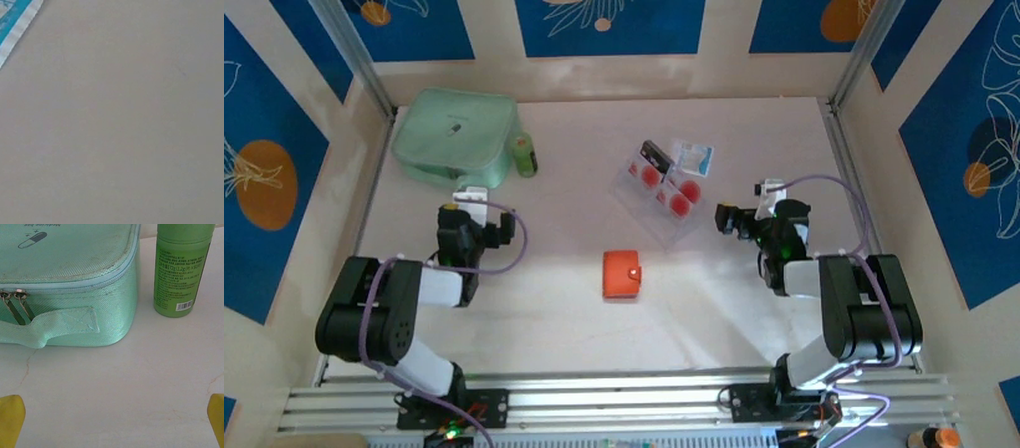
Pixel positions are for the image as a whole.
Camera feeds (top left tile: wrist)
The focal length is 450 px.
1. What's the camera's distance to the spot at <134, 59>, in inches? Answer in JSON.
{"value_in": 9.2}
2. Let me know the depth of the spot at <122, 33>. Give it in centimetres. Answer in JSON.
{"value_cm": 24.7}
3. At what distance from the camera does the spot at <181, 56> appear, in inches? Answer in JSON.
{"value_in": 9.2}
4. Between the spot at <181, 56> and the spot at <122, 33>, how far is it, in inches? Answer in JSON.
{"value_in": 1.4}
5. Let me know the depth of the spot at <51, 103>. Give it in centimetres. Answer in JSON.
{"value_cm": 21.6}
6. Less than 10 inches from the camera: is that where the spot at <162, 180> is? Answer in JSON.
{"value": true}
